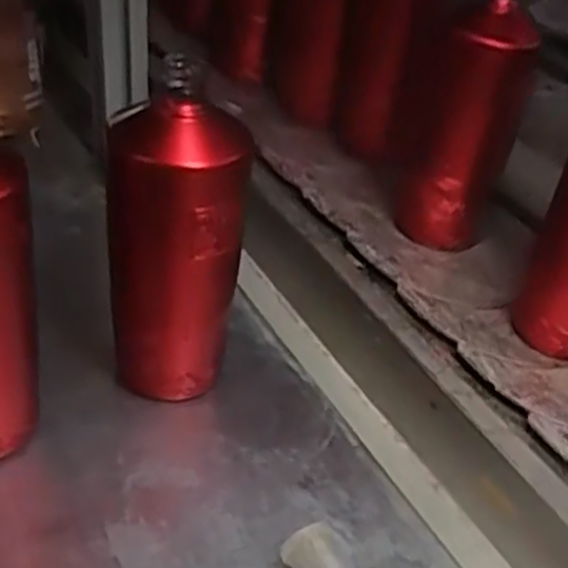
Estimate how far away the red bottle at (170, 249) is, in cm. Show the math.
Endpoints: (183, 55), (168, 401)
Actual span ≈ 21.9 cm
Span in pixels = √((183 - 168)² + (401 - 55)²) = 346 px
Focal length ≈ 770 px
Distance from the camera = focal length · actual span / span in pixels = 770 · 21.9 / 346 = 48.7 cm
